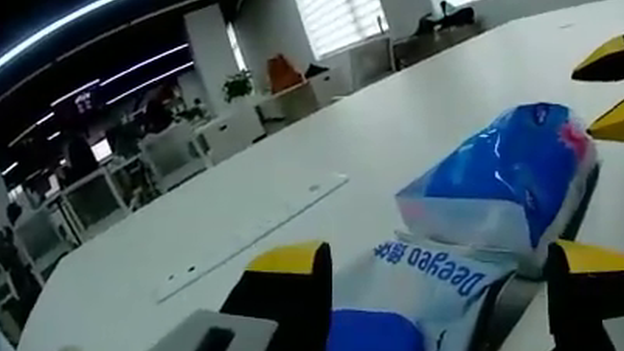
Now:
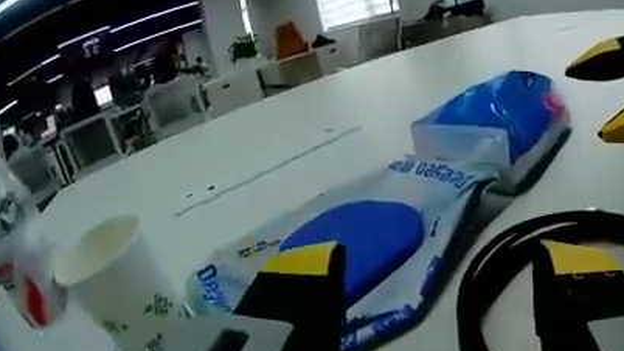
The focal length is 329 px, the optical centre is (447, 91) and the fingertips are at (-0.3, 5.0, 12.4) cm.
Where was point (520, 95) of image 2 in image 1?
[532, 137]
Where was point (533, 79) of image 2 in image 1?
[545, 112]
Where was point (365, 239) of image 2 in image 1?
out of view
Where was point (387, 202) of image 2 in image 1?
[375, 312]
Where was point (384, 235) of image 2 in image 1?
out of view
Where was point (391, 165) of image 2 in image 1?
[378, 249]
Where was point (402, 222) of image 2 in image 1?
[396, 340]
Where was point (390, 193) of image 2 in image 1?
[378, 296]
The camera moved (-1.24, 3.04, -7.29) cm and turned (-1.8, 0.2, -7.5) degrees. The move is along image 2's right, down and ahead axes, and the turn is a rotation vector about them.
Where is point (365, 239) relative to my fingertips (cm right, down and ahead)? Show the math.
In image 1: out of view, so can't triangulate
Depth by eye ≈ 19.3 cm
Right of the camera ≈ -5.3 cm
Down from the camera ≈ 9.6 cm
Offset = (right, down, depth) - fingertips = (-5.3, 9.6, 19.3) - (-0.3, 5.0, 12.4) = (-5.0, 4.6, 6.9) cm
Would the fingertips close on that exact spot? no
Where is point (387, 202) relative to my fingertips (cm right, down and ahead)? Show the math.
In image 1: (375, 312)
Lens distortion: too large to triangulate
Depth by eye ≈ 23.0 cm
Right of the camera ≈ -4.5 cm
Down from the camera ≈ 8.2 cm
Offset = (right, down, depth) - fingertips = (-4.5, 8.2, 23.0) - (-0.3, 5.0, 12.4) = (-4.2, 3.2, 10.6) cm
Would the fingertips close on that exact spot? no
